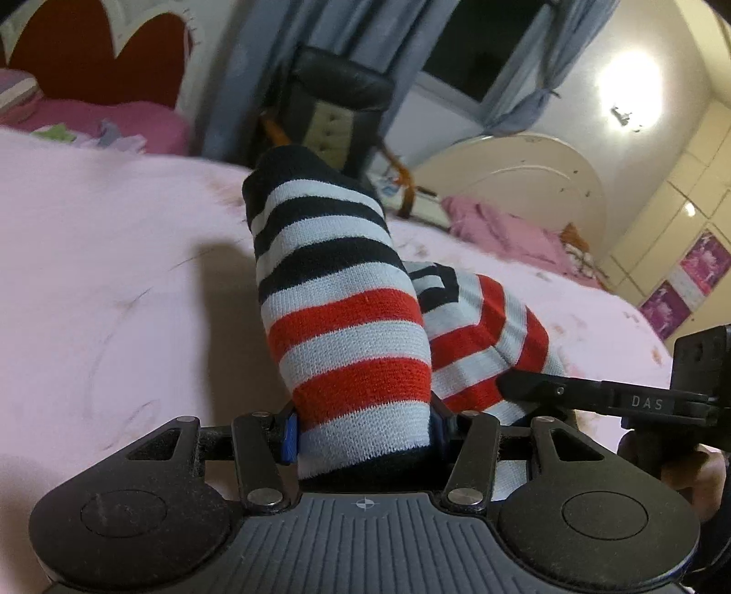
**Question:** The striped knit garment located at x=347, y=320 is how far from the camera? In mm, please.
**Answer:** 136

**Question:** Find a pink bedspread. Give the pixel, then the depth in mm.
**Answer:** x=113, y=274, 210 millimetres

